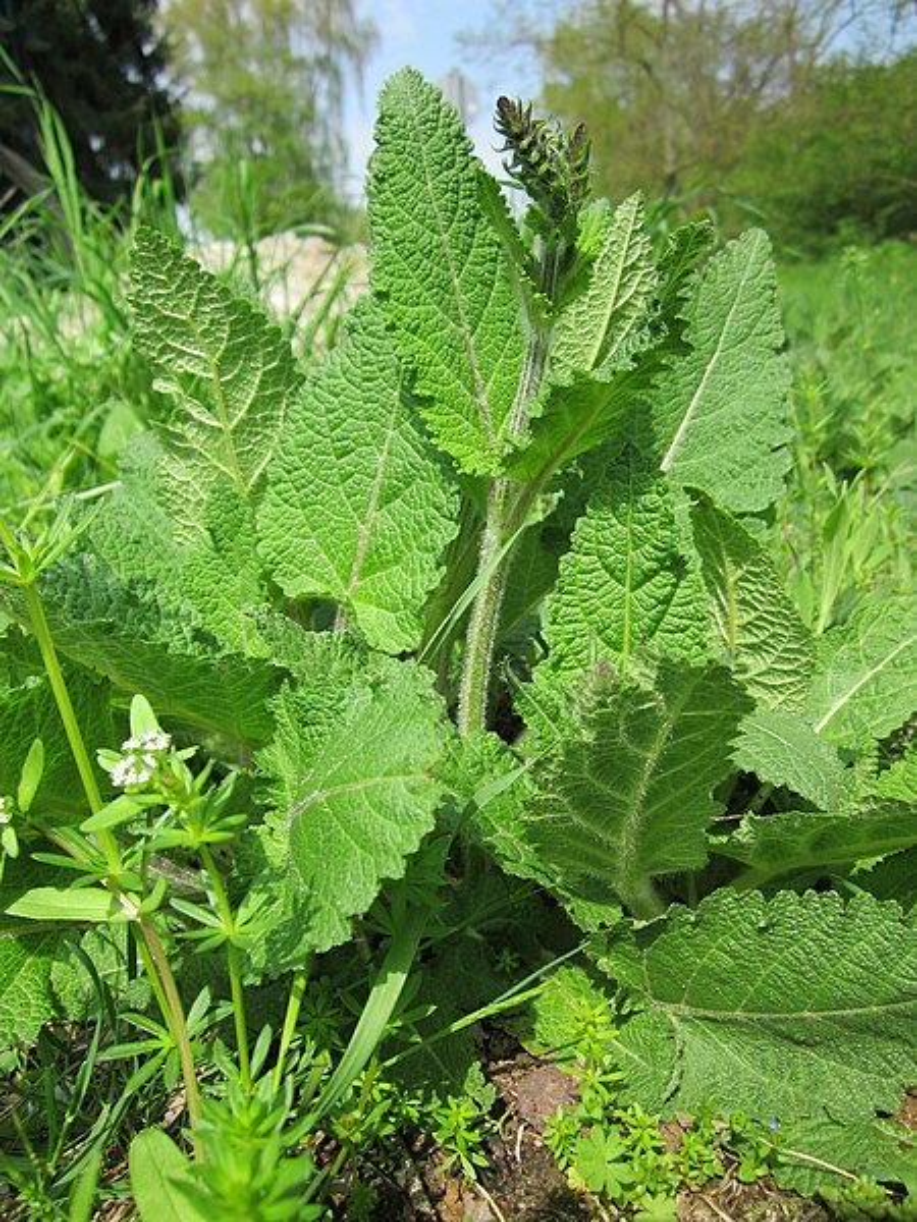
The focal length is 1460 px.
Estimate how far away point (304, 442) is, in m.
0.380
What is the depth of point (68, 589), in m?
0.334
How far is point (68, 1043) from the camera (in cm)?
35.0
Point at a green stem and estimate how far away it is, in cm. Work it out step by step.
Position in the image: (483, 616)
Edge pixels: (467, 734), (502, 479)
Size in the image = sqrt((502 - 467)**2 + (734 - 479)**2) = 257 px
Actual size ~ 6.5 cm
Depth = focal length * actual size / size in the image = 1460 * 6.5 / 257 = 36.9 cm
